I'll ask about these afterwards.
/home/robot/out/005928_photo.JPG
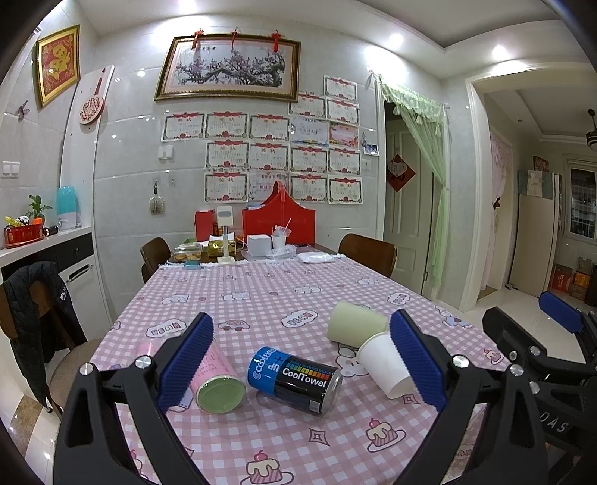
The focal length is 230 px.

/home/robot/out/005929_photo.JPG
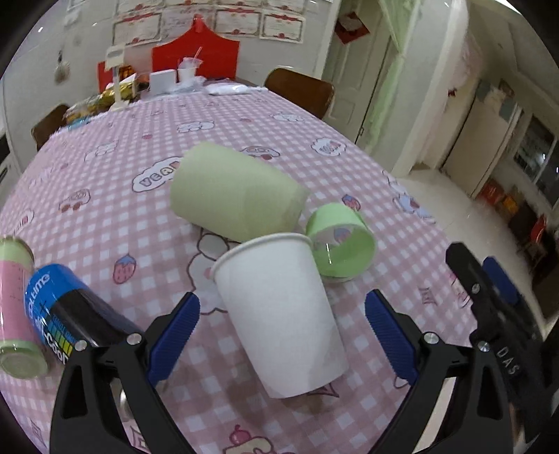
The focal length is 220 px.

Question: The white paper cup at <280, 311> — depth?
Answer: 107 millimeters

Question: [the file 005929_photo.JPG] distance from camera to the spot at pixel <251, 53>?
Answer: 909 millimeters

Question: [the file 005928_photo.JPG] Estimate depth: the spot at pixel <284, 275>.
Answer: 800 millimeters

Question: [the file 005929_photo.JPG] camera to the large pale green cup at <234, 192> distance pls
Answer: 156 millimeters

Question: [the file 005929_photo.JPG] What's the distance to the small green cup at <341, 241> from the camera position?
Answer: 226 millimeters

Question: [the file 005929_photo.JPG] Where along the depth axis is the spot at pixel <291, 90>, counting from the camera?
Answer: 730 millimeters

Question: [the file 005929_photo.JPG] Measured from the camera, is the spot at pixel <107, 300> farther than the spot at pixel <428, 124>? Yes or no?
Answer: no

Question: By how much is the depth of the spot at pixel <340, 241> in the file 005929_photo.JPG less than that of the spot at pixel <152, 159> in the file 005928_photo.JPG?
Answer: 915 millimeters

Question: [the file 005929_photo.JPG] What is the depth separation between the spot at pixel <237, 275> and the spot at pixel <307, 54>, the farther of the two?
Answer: 914 millimeters

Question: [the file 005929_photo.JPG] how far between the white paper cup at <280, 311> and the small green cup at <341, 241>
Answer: 140 millimeters

